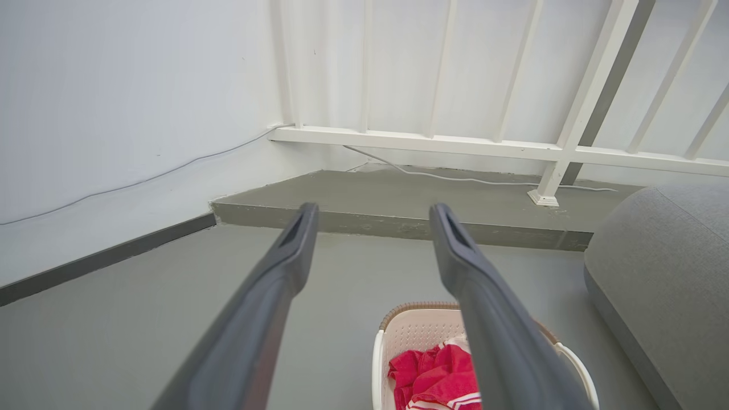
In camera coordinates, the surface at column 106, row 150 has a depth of 57.4 centimeters.
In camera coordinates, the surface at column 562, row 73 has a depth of 85.4 centimeters.
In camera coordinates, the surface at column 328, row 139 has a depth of 80.3 centimeters.
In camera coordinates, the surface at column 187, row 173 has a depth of 70.8 centimeters.
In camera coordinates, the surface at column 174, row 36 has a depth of 55.7 centimeters.
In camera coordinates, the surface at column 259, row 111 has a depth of 75.3 centimeters.
